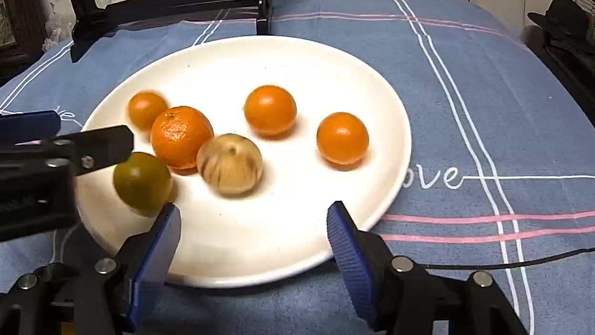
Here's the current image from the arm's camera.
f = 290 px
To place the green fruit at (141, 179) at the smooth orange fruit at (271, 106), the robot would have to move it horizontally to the right in the image.
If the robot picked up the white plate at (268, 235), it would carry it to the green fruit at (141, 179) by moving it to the left in the frame.
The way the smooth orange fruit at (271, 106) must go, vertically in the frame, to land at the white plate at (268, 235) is down.
